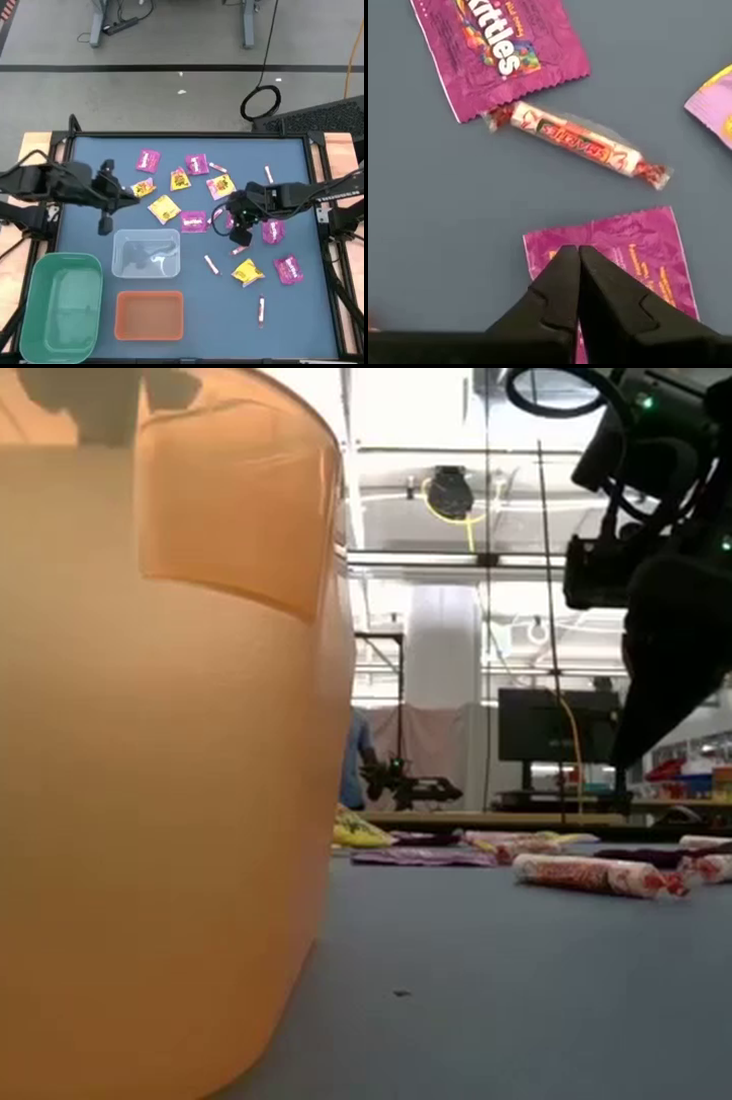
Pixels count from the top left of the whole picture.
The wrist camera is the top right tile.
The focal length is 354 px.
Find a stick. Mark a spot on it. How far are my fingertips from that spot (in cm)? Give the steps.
Where the fingertips would meet: pixel (581, 257), depth ≈ 10.9 cm
Stick: pixel (572, 129), depth ≈ 16.4 cm
Forward = object depth - fingertip depth = 16.4 - 10.9 = 5.5 cm
Right of the fingertips ≈ 0.1 cm
Down from the fingertips ≈ -5.0 cm
Distance = √(forward² + right² + down²) = √(5.5² + 0.1² + (-5.0)²) = 7.4 cm
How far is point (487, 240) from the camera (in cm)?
16.8
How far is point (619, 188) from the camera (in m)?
0.171
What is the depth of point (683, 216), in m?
0.169
